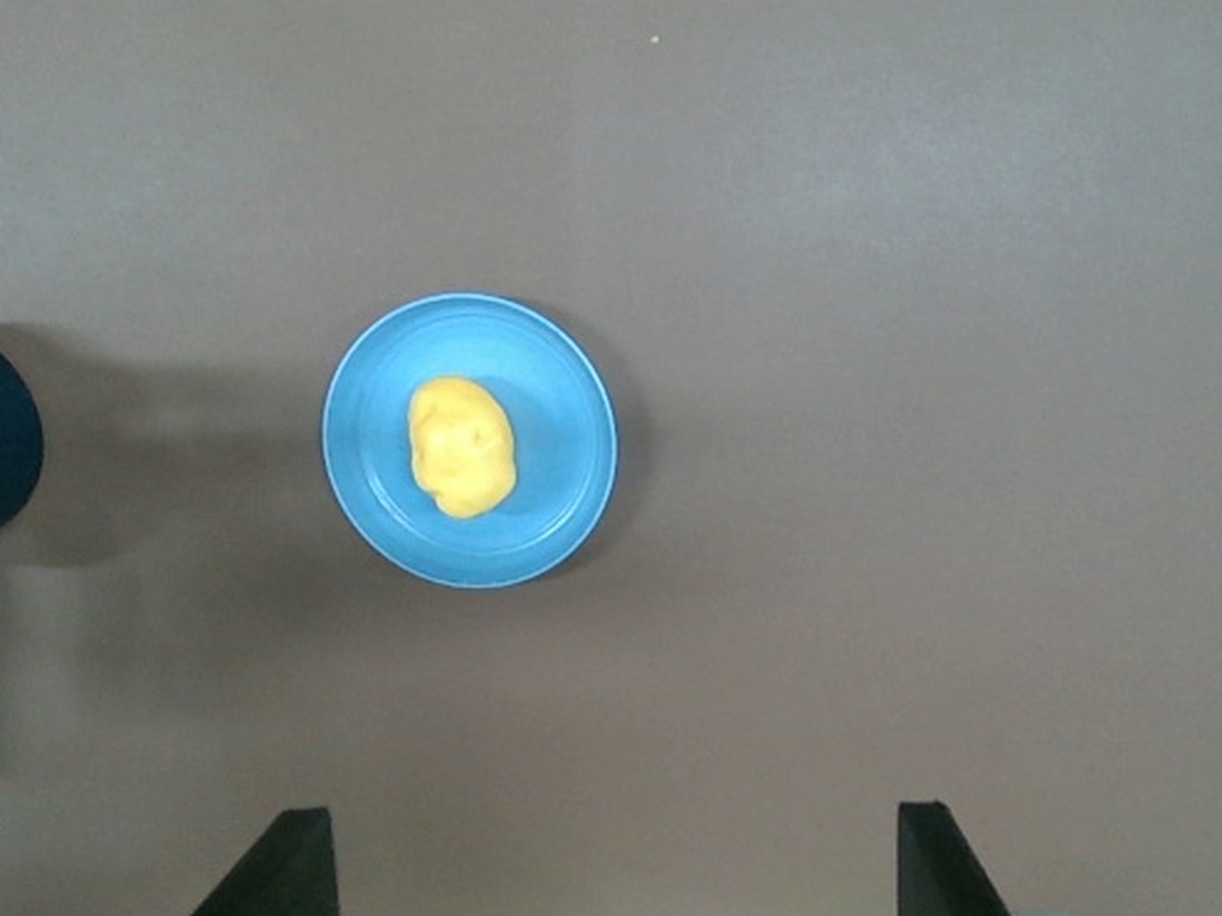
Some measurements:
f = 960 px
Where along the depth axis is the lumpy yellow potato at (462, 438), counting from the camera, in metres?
Its depth is about 0.596 metres.
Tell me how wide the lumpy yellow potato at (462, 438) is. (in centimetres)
I'd estimate 6.2 centimetres.
